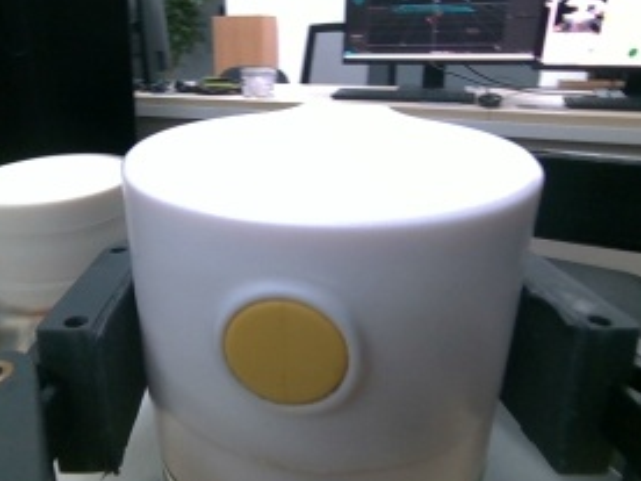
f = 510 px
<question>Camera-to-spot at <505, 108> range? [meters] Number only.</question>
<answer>1.46</answer>
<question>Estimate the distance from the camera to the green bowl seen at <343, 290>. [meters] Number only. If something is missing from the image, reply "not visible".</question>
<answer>not visible</answer>
